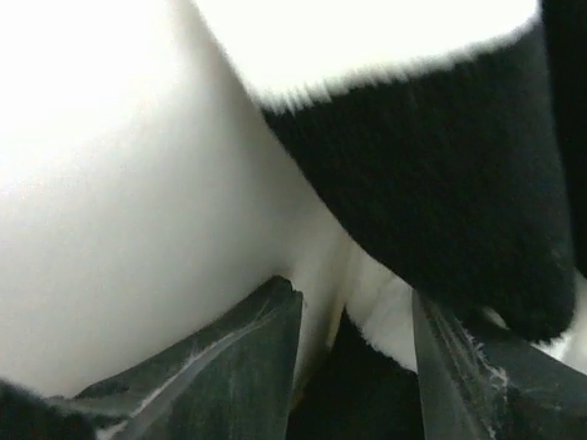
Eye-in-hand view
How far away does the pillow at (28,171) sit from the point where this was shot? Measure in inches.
Roughly 3.2 inches
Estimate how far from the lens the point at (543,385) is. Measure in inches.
Roughly 2.8 inches
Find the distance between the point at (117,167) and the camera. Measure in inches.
Roughly 3.6 inches
